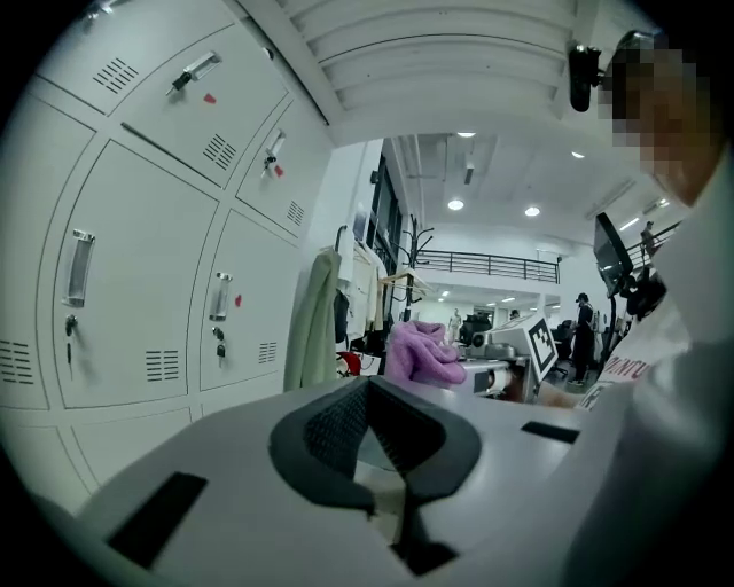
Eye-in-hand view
1. How far does the cloth at (x=421, y=353) lie from the point of view of this shot?
1: 27cm
2: 13cm
2
2. How far does pixel (x=434, y=149) lie from the point of view of this shot?
1: 76cm
2: 349cm
3: 35cm
4: 162cm
2
3. How far does pixel (x=368, y=196) lie from the point of view of this shot?
1: 224cm
2: 116cm
1
4. How far does pixel (x=452, y=256) lie from the point of view of this shot?
1: 622cm
2: 1318cm
3: 906cm
1
5. How far does pixel (x=353, y=260) lie from the point of view of this shot?
1: 142cm
2: 33cm
3: 68cm
4: 295cm
1
6. How far does pixel (x=252, y=200) lie from the point of view of this shot?
1: 11cm
2: 24cm
3: 37cm
4: 16cm
3
